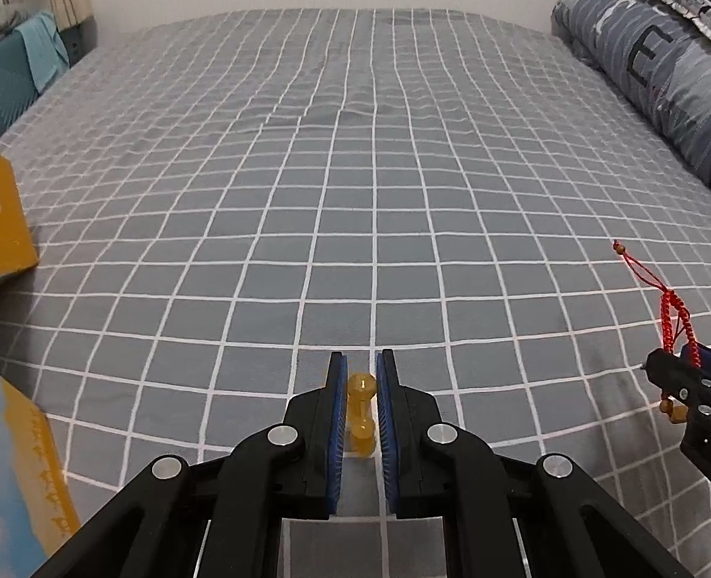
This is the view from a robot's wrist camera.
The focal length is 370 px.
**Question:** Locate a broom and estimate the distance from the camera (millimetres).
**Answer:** not visible

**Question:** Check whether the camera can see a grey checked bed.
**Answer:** yep

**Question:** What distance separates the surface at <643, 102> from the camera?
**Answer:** about 557 millimetres

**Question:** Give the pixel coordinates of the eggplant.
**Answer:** eggplant not visible

